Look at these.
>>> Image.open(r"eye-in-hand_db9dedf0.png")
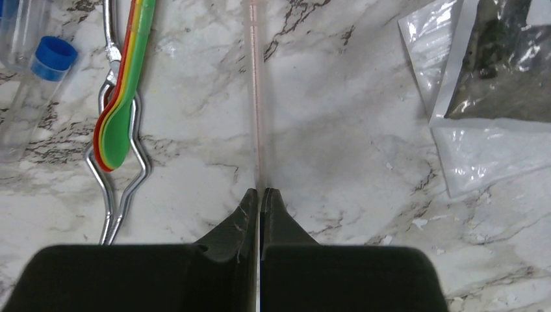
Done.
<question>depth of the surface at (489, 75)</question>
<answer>11.0 cm.</answer>
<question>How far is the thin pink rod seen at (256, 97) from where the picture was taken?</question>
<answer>13.2 cm.</answer>
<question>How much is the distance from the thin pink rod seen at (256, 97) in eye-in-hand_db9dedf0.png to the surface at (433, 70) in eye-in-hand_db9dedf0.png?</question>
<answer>7.7 cm.</answer>
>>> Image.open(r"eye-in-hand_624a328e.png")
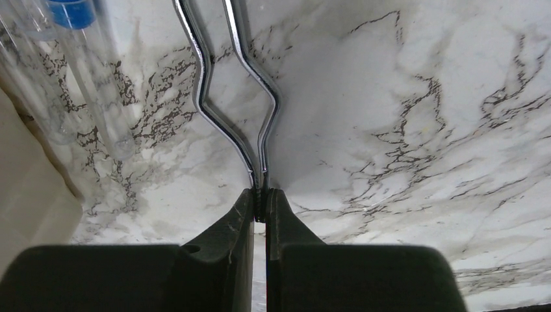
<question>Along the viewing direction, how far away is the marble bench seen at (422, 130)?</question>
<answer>10.8 cm.</answer>
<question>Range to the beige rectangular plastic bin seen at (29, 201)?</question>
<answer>14.1 cm.</answer>
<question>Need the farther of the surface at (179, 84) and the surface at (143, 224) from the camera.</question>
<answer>The surface at (143, 224).</answer>
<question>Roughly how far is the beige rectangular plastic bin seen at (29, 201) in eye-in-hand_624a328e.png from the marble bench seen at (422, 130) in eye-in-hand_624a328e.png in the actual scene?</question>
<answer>18.8 cm.</answer>
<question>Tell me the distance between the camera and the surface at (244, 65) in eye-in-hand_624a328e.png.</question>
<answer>9.9 cm.</answer>
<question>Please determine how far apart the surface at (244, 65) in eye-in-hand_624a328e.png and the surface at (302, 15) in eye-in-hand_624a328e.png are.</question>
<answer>2.7 cm.</answer>
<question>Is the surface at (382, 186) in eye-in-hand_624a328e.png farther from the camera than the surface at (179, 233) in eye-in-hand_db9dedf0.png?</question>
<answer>No.</answer>
